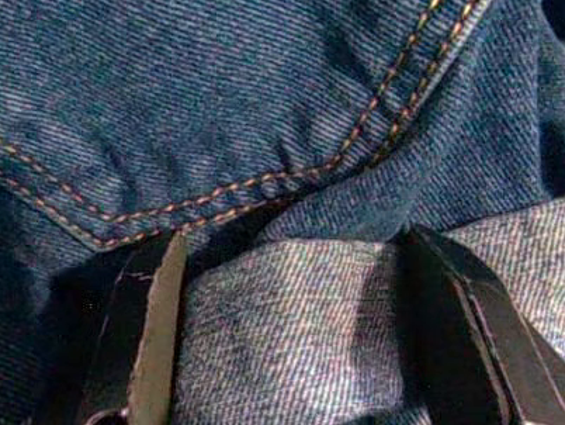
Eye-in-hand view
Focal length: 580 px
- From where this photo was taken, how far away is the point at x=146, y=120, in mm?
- 95 millimetres from the camera.
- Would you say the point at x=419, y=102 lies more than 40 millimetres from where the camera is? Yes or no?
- yes
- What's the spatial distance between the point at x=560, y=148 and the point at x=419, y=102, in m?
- My estimate is 0.035 metres.
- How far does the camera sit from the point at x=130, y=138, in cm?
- Roughly 9.5 centimetres.
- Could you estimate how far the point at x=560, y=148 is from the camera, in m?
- About 0.116 metres.
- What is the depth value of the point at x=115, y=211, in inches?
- 3.9 inches.
